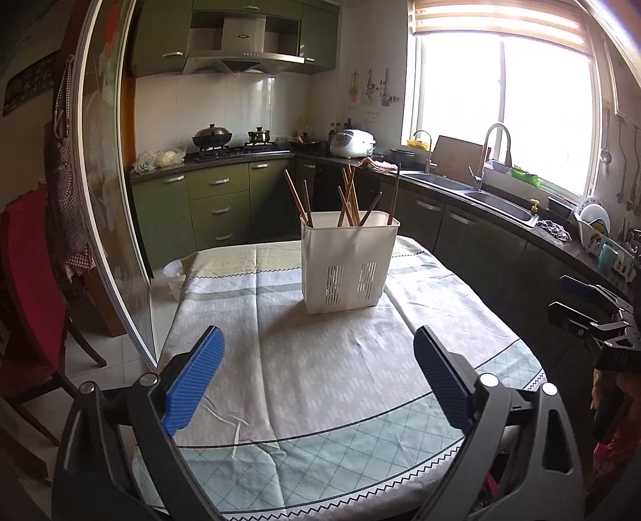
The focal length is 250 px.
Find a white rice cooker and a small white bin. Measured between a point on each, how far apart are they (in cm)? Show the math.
White rice cooker: at (348, 143), depth ≈ 155.5 cm
Small white bin: at (345, 263), depth ≈ 36.2 cm
Difference across the image ≈ 83.9 cm
Depth difference = 155.5 - 36.2 = 119.3 cm
Straight-line distance = √(difference across the image² + depth difference²) = √(83.9² + 119.3²) = 145.8 cm
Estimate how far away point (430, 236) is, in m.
1.07
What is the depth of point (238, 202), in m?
1.76
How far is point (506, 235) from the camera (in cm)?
74.5
